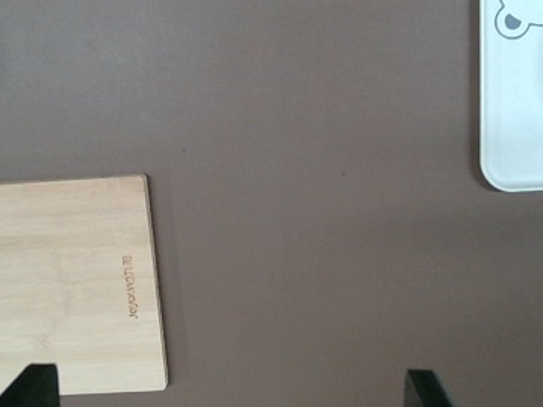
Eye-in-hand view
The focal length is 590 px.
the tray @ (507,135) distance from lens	60 cm.
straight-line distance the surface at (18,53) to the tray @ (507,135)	51 cm.
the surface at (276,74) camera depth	59 cm.
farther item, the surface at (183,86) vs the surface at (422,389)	The surface at (183,86).
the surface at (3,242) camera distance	62 cm.
